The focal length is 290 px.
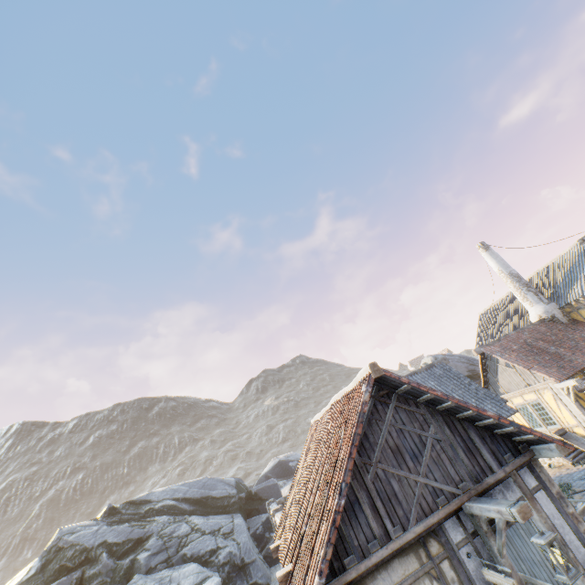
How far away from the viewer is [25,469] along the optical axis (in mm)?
75812

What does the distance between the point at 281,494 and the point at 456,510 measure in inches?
852

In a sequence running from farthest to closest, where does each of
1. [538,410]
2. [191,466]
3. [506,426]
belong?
[191,466] → [538,410] → [506,426]

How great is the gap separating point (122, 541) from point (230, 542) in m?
6.32

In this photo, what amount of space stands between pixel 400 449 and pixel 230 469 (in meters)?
63.9

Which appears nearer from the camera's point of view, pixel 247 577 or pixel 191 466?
pixel 247 577

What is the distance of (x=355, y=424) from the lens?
230 inches

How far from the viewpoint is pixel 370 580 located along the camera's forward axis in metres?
5.28

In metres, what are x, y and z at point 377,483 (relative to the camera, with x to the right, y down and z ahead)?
(1.69, 3.84, 5.86)

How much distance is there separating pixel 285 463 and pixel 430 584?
93.5 feet

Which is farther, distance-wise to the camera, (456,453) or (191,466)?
(191,466)

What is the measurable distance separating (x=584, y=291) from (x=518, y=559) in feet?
51.5

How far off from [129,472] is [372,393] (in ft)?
296

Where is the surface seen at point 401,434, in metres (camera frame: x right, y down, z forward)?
(2.39, 3.11, 6.40)

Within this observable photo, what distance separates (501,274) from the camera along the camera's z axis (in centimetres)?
2034

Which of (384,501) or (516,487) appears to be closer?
(384,501)

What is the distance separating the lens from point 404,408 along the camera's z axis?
6676 mm

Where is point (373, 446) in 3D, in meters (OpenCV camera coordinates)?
(1.72, 3.27, 6.21)

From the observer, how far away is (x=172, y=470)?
68.7 meters

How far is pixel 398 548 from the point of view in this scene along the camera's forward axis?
218 inches

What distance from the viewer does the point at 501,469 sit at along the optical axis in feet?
20.4

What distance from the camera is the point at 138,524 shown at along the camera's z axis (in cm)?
1838

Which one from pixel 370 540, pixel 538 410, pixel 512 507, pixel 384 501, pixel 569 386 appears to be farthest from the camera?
pixel 538 410
